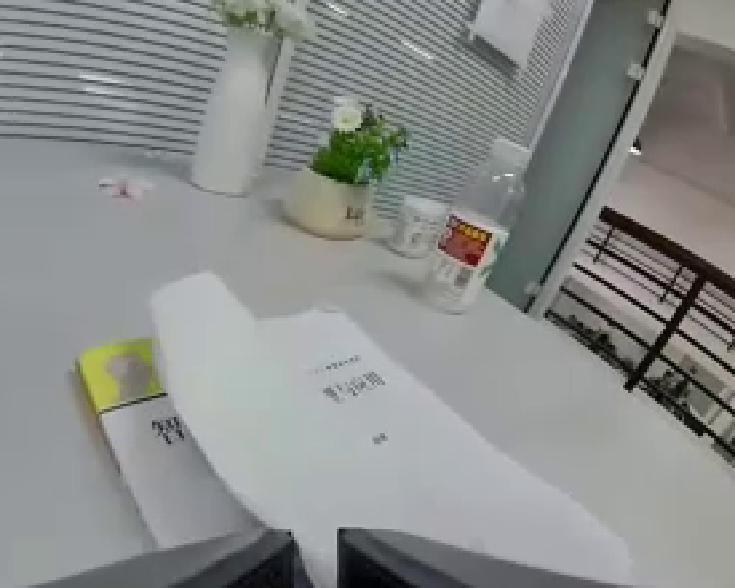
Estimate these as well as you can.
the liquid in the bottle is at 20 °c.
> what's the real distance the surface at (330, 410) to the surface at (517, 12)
Approximately 144.3 cm.
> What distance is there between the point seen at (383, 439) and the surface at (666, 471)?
Approximately 28.3 cm.
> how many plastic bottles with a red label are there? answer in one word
one
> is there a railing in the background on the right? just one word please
yes
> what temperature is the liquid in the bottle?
the liquid in the bottle is at 20 °c.
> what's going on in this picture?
a gripper is reaching toward a book and loose white paper on a pale table, with flowers, a small jar and a bottle further back.
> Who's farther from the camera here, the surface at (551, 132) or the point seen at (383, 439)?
The surface at (551, 132).
